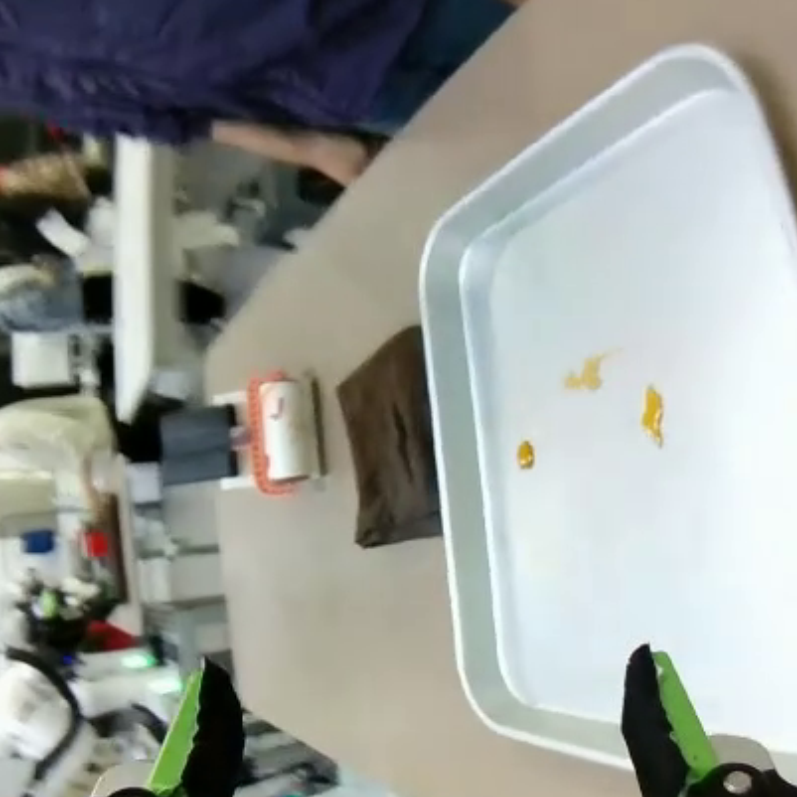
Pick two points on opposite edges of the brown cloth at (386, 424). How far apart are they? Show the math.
Real size ≈ 16.8 cm
Opposite edges: (378, 350), (399, 542)
Size in the image = √((399 − 378)² + (542 − 350)²) = 193 px
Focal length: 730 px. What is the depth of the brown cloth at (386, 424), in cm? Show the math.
Distance from the camera = focal length × real size ÷ size in the image = 730 × 16.8 ÷ 193 = 63.5 cm
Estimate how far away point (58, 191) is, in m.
4.299
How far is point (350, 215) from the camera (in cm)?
69.5
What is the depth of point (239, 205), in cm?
224.7
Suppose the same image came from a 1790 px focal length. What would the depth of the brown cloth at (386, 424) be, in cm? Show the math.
Distance from the camera = focal length × real size ÷ size in the image = 1790 × 16.8 ÷ 193 = 155.8 cm
